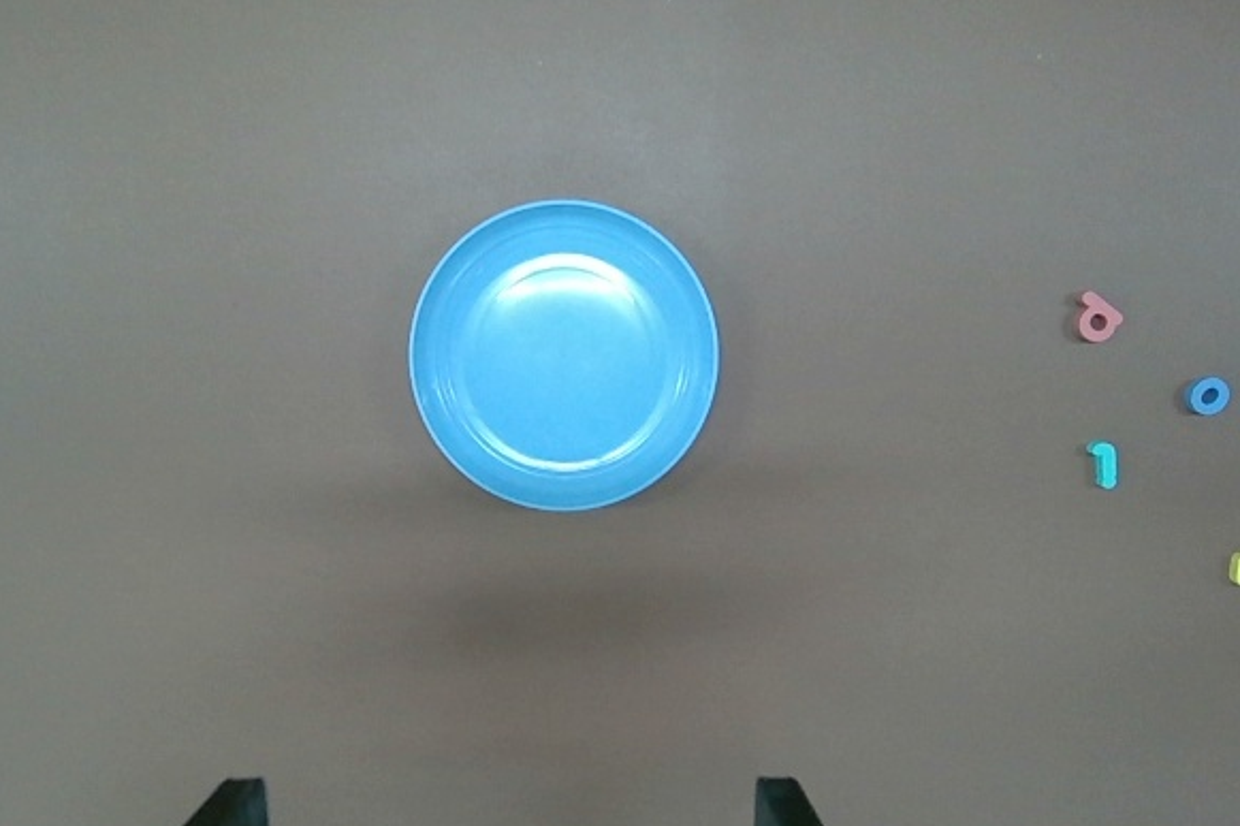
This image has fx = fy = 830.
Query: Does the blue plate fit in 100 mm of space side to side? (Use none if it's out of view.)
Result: No.
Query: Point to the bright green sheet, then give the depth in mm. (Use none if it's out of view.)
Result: none
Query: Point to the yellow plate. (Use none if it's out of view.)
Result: none
